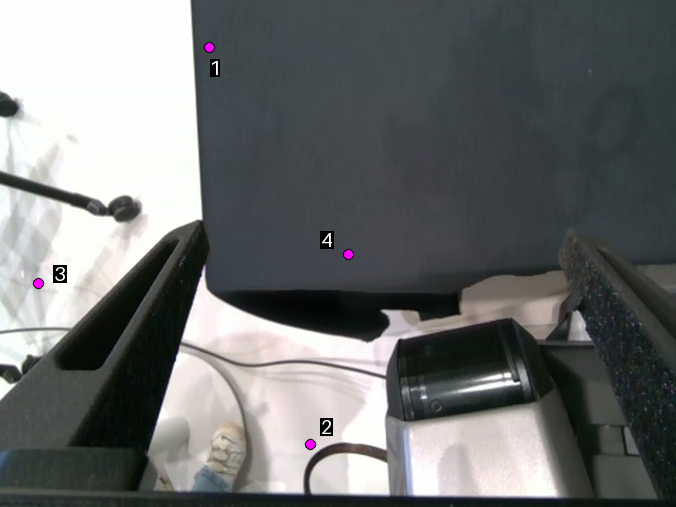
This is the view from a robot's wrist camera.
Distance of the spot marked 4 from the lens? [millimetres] Maybe 398 millimetres.
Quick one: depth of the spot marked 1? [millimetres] 457 millimetres, roughly.
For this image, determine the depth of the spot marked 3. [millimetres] Depth: 1649 millimetres.
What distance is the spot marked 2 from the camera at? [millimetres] The camera is 1232 millimetres from the spot marked 2.
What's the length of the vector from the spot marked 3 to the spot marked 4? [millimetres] I get 1658 millimetres.
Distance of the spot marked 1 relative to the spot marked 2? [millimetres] approx 1061 millimetres
